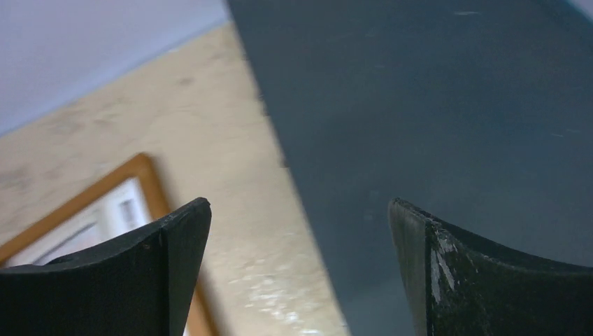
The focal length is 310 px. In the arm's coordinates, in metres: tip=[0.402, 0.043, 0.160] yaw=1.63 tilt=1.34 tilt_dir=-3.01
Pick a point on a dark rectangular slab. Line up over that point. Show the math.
Dark rectangular slab: pixel (426, 94)
Spot straight below the gripper: (339, 245)
Gap right in the picture ≈ 0.087 m
Gap up in the picture ≈ 0.127 m
Picture right, in the arm's axes = (cos(yaw), sin(yaw)) = (cos(1.63), sin(1.63)) = (-0.059, 0.998)
Picture up, in the arm's axes = (-sin(yaw), cos(yaw)) = (-0.998, -0.059)
Move = gap right × picture right + gap up × picture up = 0.087 × (-0.059, 0.998) + 0.127 × (-0.998, -0.059) = (-0.132, 0.079) m
Goal = tip + move = (0.402, 0.043) + (-0.132, 0.079) = (0.270, 0.122) m
Length of the move = √((-0.132)² + 0.079²) = 0.154 m
Lined up already (within 0.02 m)? 0.154 ≥ 0.02, so no
